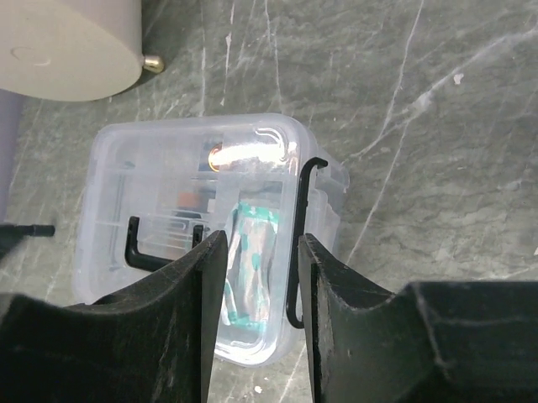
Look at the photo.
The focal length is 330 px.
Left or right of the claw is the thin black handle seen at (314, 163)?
Looks like right.
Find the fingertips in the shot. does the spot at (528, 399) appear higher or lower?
The spot at (528, 399) is lower in the shot.
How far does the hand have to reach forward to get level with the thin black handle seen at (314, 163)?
About 7 cm, forward only.
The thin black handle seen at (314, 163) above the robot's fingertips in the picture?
Yes.
